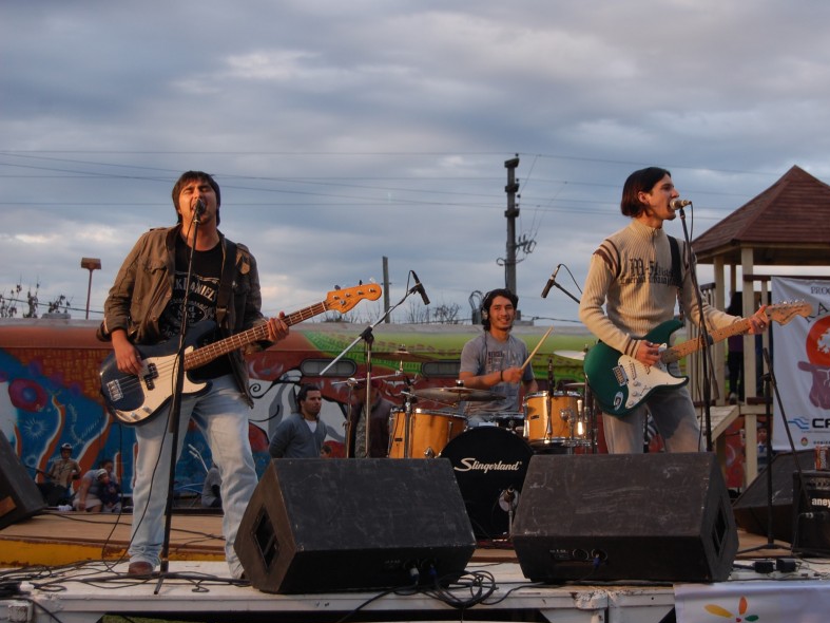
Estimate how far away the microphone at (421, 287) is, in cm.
893.8
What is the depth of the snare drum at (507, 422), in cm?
837.5
